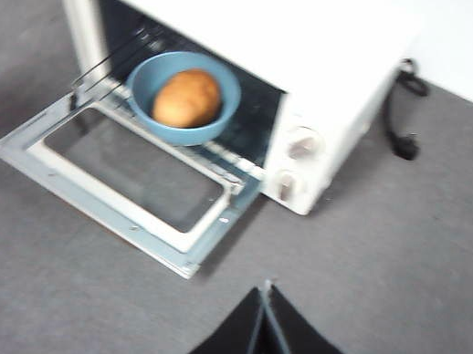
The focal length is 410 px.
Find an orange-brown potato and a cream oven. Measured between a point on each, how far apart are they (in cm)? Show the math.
Orange-brown potato: at (188, 98), depth ≈ 44.3 cm
Cream oven: at (308, 67), depth ≈ 40.5 cm
Gap in the image plane ≈ 12.6 cm
Depth gap = 44.3 - 40.5 = 3.8 cm
Straight-line distance = √(gap in the image plane² + depth gap²) = √(12.6² + 3.8²) = 13.2 cm
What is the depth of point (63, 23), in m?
0.68
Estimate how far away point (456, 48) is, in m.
0.69
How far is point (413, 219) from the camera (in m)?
0.59
